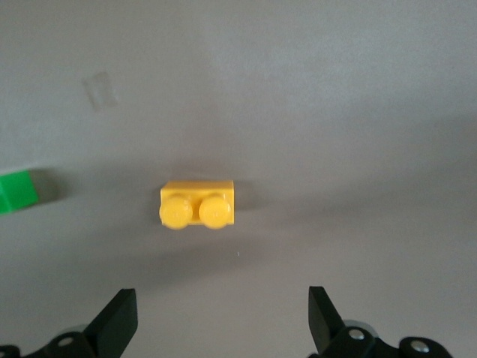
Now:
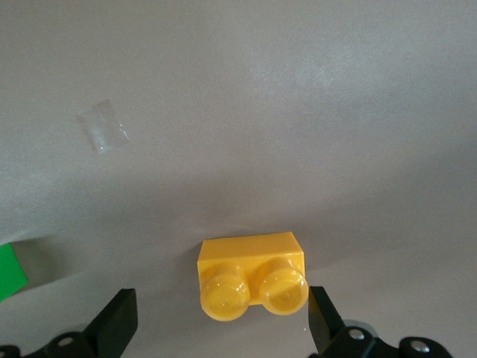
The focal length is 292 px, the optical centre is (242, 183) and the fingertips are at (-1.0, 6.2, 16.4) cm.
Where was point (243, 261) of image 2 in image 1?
[192, 193]
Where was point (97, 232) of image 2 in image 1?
[92, 167]
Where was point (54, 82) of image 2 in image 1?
[66, 54]
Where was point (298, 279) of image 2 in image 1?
[226, 206]
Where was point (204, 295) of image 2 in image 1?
[162, 208]
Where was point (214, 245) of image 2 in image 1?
[175, 183]
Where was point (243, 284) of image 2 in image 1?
[189, 205]
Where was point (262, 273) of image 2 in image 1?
[203, 201]
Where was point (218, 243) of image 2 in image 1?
[178, 182]
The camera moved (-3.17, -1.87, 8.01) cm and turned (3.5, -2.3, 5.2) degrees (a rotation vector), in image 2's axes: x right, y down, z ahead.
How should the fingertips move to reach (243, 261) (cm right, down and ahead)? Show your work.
In image 1: (192, 193)
Lens distortion: small
Corrected for the turn = (192, 193) rotated by (-3.5, 2.3, -5.2) degrees = (206, 215)
Parallax in y = 215 - 261 = -46 px
Pixels from centre = 215 - 183 = 32 px
Depth = (focal length · move down - pixels from centre · move ahead) / parallax = (292 · (-1.87) - 32 · 8.01) / (-46) = (-546.04 - 256.32) / (-46) = -802.36 / (-46) = 17.4 cm
Right of the camera = (x - centre x) · depth / focal length = (243 - 242) · 17.4 / 292 = 0.1 cm
Down from the camera = (y - centre y) · depth / focal length = (261 - 183) · 17.4 / 292 = 4.6 cm
Offset = (right, down, depth) - fingertips = (0.1, 4.6, 17.4) - (-1.0, 6.2, 16.4) = (1.1, -1.6, 1.0) cm
Would closing now pinch that exact spot? maybe
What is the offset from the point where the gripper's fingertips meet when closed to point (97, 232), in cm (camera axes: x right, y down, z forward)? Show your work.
In image 1: (92, 167)
Lens distortion: small
Corrected for the turn = (92, 167) rotated by (-3.5, 2.3, -5.2) degrees = (107, 198)
Parallax in y = 198 - 232 = -34 px
Pixels from centre = 198 - 183 = 15 px
Depth = (focal length · move down - pixels from centre · move ahead) / parallax = (292 · (-1.87) - 15 · 8.01) / (-34) = (-546.04 - 120.15) / (-34) = -666.19 / (-34) = 19.6 cm
Right of the camera = (x - centre x) · depth / focal length = (97 - 242) · 19.6 / 292 = -9.7 cm
Down from the camera = (y - centre y) · depth / focal length = (232 - 183) · 19.6 / 292 = 3.3 cm
Offset = (right, down, depth) - fingertips = (-9.7, 3.3, 19.6) - (-1.0, 6.2, 16.4) = (-8.7, -2.9, 3.2) cm
Would closing now pinch that exact spot? no
